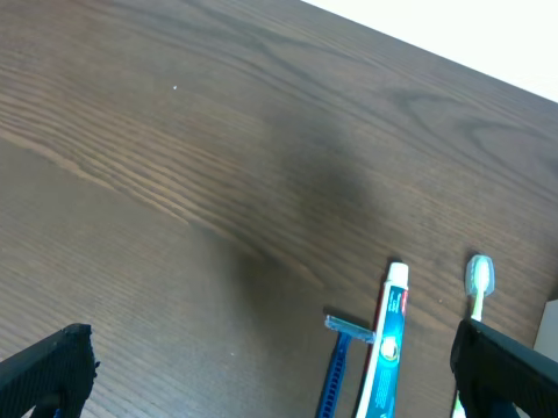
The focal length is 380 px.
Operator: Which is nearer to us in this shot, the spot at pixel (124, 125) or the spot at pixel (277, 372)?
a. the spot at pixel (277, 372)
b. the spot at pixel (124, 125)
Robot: a
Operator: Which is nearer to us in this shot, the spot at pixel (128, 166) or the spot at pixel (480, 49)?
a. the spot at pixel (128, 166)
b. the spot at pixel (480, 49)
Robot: a
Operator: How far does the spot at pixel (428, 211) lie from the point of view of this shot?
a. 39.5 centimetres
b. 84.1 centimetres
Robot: a
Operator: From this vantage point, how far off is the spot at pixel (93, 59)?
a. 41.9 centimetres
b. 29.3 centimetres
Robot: a
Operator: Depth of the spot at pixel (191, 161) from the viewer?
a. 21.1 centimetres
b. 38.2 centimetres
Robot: b
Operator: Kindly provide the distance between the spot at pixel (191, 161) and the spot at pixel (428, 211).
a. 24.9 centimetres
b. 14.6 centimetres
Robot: a
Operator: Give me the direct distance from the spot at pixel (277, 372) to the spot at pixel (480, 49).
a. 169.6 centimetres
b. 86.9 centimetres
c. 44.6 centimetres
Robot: c
